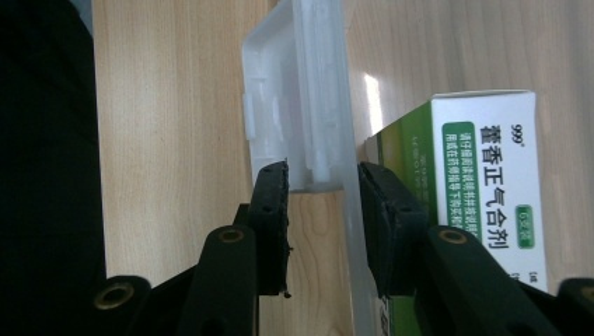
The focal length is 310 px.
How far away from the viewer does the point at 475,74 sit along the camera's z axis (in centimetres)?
17.9

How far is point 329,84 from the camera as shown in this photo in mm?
74

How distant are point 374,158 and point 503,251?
8.3cm

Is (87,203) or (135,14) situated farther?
(87,203)

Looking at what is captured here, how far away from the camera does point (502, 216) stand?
0.274 feet

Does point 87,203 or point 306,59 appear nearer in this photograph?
point 306,59

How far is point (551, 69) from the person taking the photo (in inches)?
6.99

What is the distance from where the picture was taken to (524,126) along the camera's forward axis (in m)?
0.084

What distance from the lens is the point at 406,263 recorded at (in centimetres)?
7.3

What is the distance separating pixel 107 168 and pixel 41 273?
0.119m

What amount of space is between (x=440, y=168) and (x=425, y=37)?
0.129 meters

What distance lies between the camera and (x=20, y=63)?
0.234m

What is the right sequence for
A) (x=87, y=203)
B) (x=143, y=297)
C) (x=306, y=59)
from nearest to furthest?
(x=143, y=297), (x=306, y=59), (x=87, y=203)

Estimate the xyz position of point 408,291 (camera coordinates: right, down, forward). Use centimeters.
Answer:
(2.8, 3.1, 7.5)

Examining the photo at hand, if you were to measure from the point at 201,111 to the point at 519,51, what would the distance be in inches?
7.59

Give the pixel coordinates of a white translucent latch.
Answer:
(301,105)

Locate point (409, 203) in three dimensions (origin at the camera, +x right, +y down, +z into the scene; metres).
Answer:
(0.028, 0.009, 0.076)

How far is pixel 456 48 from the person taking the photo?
18.0 cm
